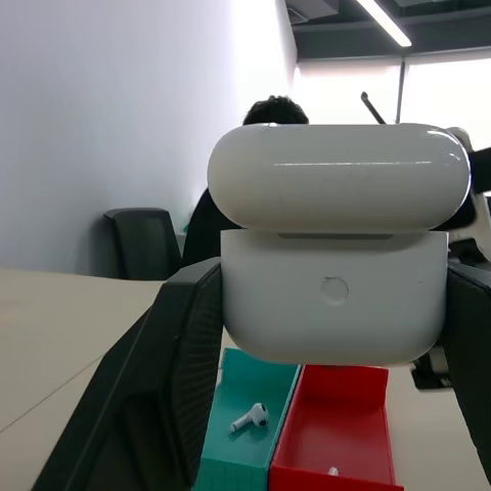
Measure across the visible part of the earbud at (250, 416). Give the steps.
True size ≈ 2.5 cm
Endpoints: (236, 419), (267, 413)
Size in pixels = √((267 − 236)² + (419 − 413)²) = 32 px
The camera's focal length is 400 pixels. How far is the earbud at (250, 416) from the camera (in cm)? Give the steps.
Distance from the camera = focal length × true size ÷ size in pixels = 400 × 2.5 ÷ 32 = 31.2 cm
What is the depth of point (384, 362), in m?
0.09
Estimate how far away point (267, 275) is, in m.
0.09
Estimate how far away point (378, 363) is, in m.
0.09
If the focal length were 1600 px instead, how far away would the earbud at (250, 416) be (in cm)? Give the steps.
Distance from the camera = focal length × true size ÷ size in pixels = 1600 × 2.5 ÷ 32 = 125.0 cm
